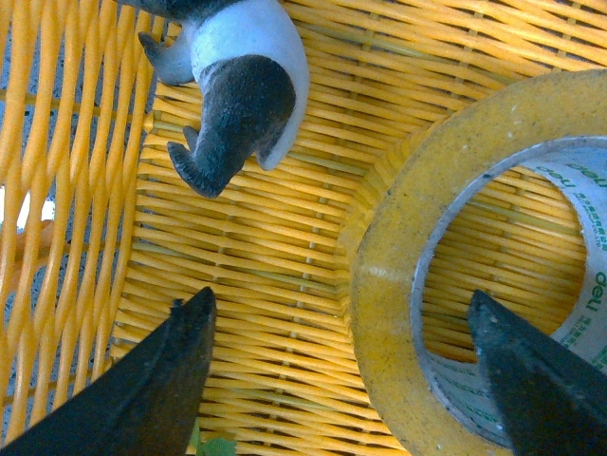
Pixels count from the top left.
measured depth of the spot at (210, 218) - 13 centimetres
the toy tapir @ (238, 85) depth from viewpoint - 9 centimetres
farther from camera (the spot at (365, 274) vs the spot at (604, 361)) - the spot at (604, 361)
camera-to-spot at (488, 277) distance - 14 centimetres
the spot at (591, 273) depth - 14 centimetres
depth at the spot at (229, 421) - 14 centimetres
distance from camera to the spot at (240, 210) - 13 centimetres
